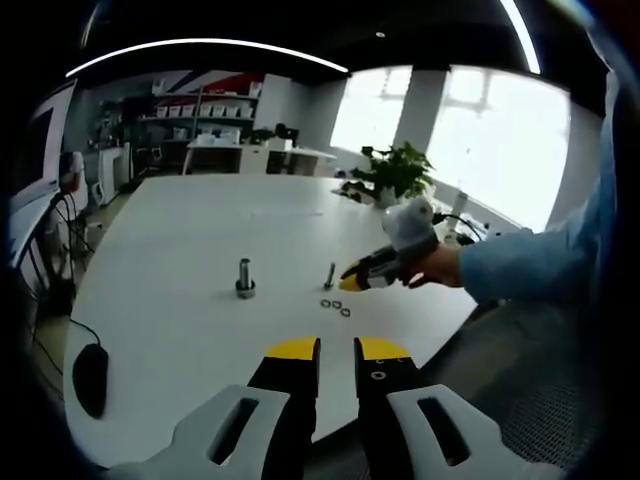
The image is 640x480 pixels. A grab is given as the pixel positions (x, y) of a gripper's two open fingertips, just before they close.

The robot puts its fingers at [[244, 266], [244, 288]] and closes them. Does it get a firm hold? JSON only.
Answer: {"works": true}

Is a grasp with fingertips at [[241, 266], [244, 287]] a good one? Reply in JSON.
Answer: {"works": true}

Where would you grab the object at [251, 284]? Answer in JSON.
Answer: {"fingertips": [[231, 275], [259, 279]]}

